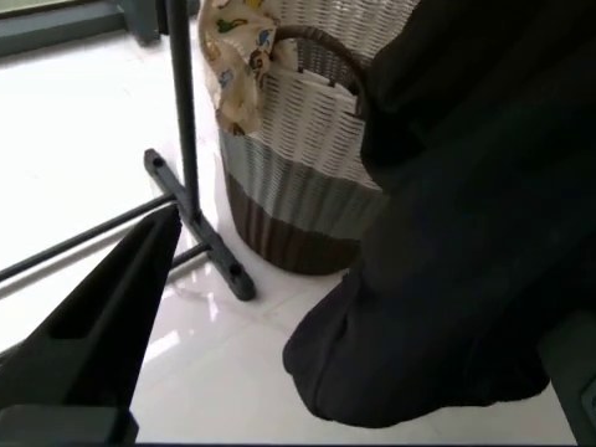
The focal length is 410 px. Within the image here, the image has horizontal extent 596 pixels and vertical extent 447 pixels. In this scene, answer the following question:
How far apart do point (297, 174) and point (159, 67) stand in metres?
0.769

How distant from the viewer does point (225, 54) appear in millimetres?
406

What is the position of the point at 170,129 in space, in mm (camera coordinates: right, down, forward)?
(-319, -233, 1008)

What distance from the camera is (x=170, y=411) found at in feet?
2.159

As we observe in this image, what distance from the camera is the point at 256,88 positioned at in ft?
1.442

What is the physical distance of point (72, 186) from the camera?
0.868 metres

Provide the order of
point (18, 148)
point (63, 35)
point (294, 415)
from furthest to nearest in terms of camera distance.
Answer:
point (63, 35)
point (18, 148)
point (294, 415)

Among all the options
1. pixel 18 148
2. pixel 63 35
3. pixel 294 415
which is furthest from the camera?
pixel 63 35

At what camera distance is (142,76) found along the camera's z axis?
110.7 centimetres

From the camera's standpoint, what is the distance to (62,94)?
101.5 centimetres

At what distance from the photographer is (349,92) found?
1.482 feet

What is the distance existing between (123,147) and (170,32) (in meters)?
0.524

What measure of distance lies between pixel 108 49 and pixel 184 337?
88.0cm

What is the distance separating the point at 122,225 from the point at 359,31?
1.953 ft

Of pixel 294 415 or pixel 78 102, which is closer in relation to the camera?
pixel 294 415

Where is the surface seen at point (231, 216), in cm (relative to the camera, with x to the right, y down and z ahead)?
(-14.7, -1.4, 88.6)

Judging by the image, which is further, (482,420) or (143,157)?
(143,157)

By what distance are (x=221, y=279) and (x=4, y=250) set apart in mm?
413

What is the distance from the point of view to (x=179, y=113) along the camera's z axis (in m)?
0.601

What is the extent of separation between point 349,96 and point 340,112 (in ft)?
0.081

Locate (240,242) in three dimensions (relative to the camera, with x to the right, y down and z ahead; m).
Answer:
(-0.123, 0.042, 0.854)

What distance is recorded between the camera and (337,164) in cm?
54.9

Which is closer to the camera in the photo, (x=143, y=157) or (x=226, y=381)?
(x=226, y=381)
